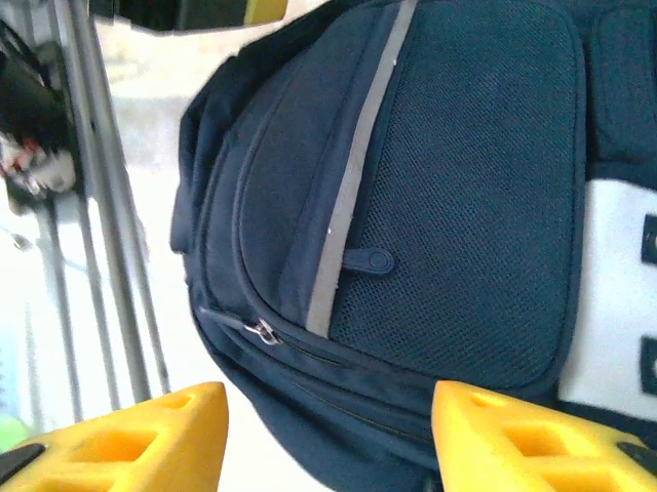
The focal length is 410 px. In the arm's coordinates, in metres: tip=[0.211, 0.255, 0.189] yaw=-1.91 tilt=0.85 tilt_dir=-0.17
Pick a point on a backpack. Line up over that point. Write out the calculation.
Backpack: at (416, 200)
Where the gripper would land: (370, 406)
Gap right in the picture ≈ 0.028 m
Gap up in the picture ≈ 0.096 m
Picture right, in the arm's axes = (cos(yaw), sin(yaw)) = (cos(-1.91), sin(-1.91)) = (-0.333, -0.943)
Picture up, in the arm's axes = (-sin(yaw), cos(yaw)) = (0.943, -0.333)
Move = gap right × picture right + gap up × picture up = 0.028 × (-0.333, -0.943) + 0.096 × (0.943, -0.333) = (0.081, -0.058) m
Goal = tip + move = (0.211, 0.255) + (0.081, -0.058) = (0.292, 0.197) m
Length of the move = √(0.081² + (-0.058)²) = 0.100 m
Already lined up (within 0.02 m)? 0.100 ≥ 0.02, so no
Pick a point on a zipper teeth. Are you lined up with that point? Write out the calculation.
Zipper teeth: at (380, 425)
Where the gripper would land: (370, 406)
Gap right in the picture ≈ 0.003 m
Gap up in the picture ≈ -0.008 m
Picture right, in the arm's axes = (cos(yaw), sin(yaw)) = (cos(-1.91), sin(-1.91)) = (-0.333, -0.943)
Picture up, in the arm's axes = (-sin(yaw), cos(yaw)) = (0.943, -0.333)
Move = gap right × picture right + gap up × picture up = 0.003 × (-0.333, -0.943) + (-0.008) × (0.943, -0.333) = (-0.009, 0.000) m
Goal = tip + move = (0.211, 0.255) + (-0.009, 0.000) = (0.202, 0.255) m
Length of the move = √((-0.009)² + 0.000²) = 0.009 m
Lined up (within 0.02 m)? 0.009 < 0.02, so yes
